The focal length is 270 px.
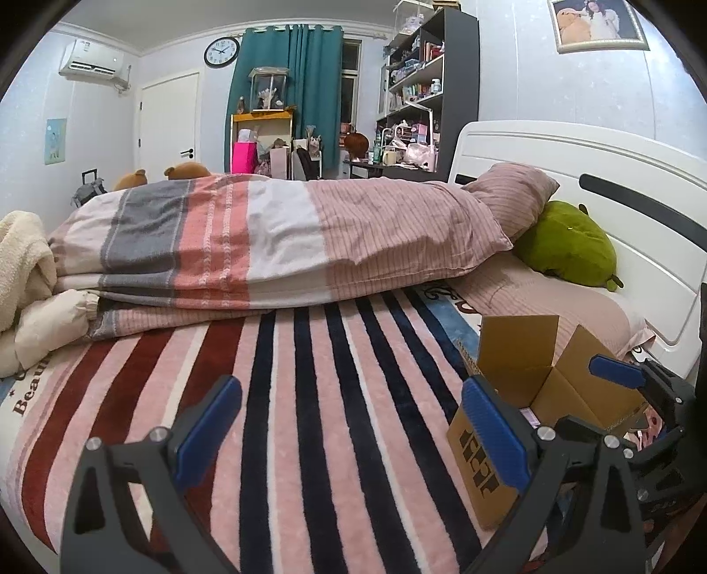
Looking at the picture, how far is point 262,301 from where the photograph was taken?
0.521 meters

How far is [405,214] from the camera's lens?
59.1cm

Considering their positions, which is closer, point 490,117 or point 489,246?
point 489,246

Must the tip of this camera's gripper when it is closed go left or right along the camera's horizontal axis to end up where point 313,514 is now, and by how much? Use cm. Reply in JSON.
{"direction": "left", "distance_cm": 4.1}

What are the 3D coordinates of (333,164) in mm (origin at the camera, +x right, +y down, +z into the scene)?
(-193, -1409, 2599)

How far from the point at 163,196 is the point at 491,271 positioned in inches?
33.18

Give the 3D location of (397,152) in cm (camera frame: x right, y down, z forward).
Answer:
(28.5, -90.9, 150.4)

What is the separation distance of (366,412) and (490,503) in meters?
0.210

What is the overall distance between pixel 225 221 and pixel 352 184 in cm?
33.9

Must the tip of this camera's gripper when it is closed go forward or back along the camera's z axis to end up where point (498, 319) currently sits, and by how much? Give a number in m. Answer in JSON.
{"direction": "forward", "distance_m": 0.133}

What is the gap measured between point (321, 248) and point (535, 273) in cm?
58.3

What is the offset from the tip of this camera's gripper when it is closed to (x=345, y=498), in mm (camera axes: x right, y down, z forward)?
(-7, 184, 108)

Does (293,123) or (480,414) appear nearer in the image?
(480,414)

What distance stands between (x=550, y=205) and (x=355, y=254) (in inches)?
24.18

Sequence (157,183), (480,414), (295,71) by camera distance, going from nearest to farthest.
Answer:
(480,414), (157,183), (295,71)

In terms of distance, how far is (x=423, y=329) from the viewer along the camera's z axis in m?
0.539

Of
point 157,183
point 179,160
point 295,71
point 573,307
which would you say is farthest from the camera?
point 179,160

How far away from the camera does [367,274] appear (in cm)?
56.2

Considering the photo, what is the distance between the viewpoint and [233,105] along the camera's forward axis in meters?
2.042

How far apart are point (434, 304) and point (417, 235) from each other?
174 millimetres

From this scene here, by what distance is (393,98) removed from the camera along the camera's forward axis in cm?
187.4

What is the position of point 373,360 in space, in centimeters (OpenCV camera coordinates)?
(3.6, 10.5, 45.1)

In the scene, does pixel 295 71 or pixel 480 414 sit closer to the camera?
pixel 480 414

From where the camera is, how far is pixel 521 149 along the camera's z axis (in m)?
0.850

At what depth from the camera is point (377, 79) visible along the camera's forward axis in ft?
7.338

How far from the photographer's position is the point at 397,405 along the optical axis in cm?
36.3

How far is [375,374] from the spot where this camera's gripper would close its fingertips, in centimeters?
30.5
